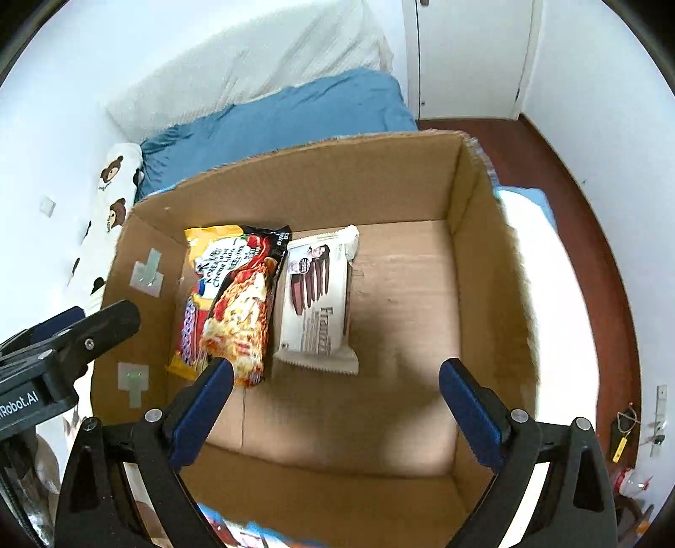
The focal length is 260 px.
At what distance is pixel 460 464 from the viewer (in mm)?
139

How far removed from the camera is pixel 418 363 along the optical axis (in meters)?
0.187

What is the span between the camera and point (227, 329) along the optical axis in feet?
0.654

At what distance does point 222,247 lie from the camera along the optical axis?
0.235m

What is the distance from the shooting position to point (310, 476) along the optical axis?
16.1 centimetres

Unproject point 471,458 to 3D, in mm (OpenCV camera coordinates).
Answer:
(90, 121, 125)

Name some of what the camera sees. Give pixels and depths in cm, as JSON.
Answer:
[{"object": "wafer pack", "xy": [316, 299], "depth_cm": 19.7}, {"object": "noodle pack", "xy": [229, 299], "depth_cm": 20.7}, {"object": "box", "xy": [303, 189], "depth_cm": 20.7}]

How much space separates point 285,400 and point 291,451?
47 mm

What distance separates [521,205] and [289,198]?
0.242 m

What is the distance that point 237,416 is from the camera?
19.9cm

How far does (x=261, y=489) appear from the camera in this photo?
0.448 feet

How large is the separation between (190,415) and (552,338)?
249mm

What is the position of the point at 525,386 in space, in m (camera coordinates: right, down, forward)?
(0.095, 0.055, 0.098)

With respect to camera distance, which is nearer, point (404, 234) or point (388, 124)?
point (404, 234)

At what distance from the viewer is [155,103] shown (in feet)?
3.090

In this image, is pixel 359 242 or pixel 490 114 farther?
pixel 490 114

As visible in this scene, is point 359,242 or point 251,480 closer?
point 251,480

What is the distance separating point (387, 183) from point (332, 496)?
9.46 inches
